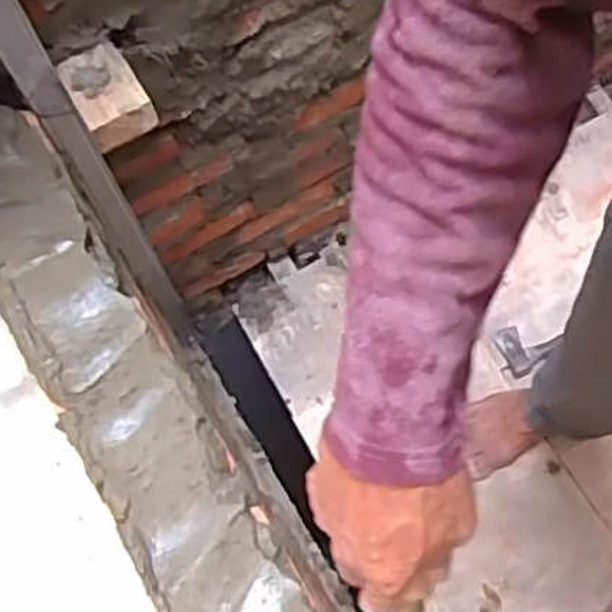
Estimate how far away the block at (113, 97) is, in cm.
78.2
